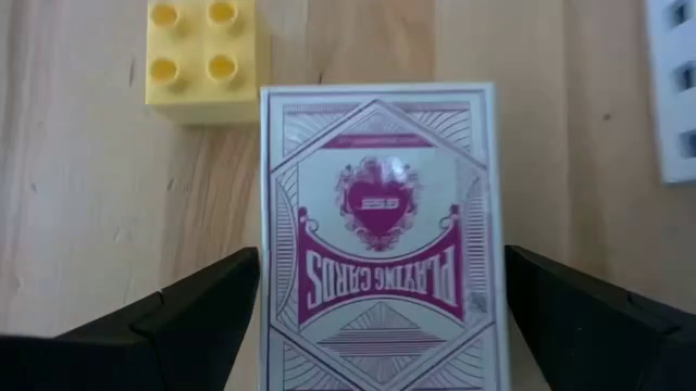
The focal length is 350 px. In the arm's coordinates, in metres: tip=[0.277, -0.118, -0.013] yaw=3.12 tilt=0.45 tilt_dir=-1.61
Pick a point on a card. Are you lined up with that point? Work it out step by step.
Card: pixel (385, 311)
Where the gripper would land: (383, 260)
Offset right in the image ≈ -0.001 m
Offset up in the image ≈ -0.012 m
Image right, in the arm's axes = (cos(yaw), sin(yaw)) = (cos(3.12), sin(3.12)) = (-1.000, 0.022)
Image up, in the arm's axes = (-sin(yaw), cos(yaw)) = (-0.022, -1.000)
Move = offset right × image right + offset up × image up = -0.001 × (-1.000, 0.022) + (-0.012) × (-0.022, -1.000) = (0.001, 0.012) m
Target = tip + move = (0.277, -0.118) + (0.001, 0.012) = (0.278, -0.106) m
Distance to move = √(0.001² + 0.012²) = 0.012 m
Lined up (within 0.02 m)? 0.012 < 0.02, so yes
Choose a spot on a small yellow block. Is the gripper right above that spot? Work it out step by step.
Small yellow block: pixel (209, 37)
Where the gripper would land: (383, 260)
Offset right in the image ≈ -0.049 m
Offset up in the image ≈ 0.062 m
Image right, in the arm's axes = (cos(yaw), sin(yaw)) = (cos(3.12), sin(3.12)) = (-1.000, 0.022)
Image up, in the arm's axes = (-sin(yaw), cos(yaw)) = (-0.022, -1.000)
Move = offset right × image right + offset up × image up = -0.049 × (-1.000, 0.022) + 0.062 × (-0.022, -1.000) = (0.048, -0.063) m
Target = tip + move = (0.277, -0.118) + (0.048, -0.063) = (0.325, -0.181) m
Distance to move = √(0.048² + (-0.063)²) = 0.079 m
Lined up (within 0.02 m)? 0.079 ≥ 0.02, so no
